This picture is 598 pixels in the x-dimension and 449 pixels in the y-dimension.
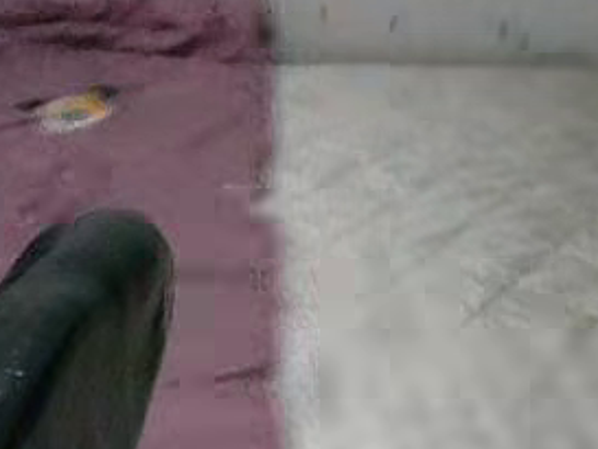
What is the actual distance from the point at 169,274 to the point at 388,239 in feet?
2.744

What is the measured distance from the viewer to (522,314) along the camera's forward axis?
0.820 metres

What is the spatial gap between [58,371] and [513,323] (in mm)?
769

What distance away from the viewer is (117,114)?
1130 mm

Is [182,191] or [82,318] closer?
[82,318]

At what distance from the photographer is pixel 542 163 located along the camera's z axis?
1.113 meters

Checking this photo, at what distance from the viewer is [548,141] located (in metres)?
1.179

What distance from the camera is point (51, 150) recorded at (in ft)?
3.425

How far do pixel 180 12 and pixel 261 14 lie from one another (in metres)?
0.115

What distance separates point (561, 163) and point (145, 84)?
55.7 centimetres

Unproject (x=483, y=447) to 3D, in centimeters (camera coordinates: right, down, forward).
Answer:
(14.0, 16.9, 66.7)

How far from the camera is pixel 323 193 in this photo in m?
1.025

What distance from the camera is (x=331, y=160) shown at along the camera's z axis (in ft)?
3.623

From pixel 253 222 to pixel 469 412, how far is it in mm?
314

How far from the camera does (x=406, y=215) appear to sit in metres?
0.985

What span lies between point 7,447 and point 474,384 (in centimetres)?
69.7

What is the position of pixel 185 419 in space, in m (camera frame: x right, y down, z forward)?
(-0.083, 0.143, 0.670)

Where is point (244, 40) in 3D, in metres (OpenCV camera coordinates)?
(-0.076, -0.264, 1.285)

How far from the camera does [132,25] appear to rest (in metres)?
1.306
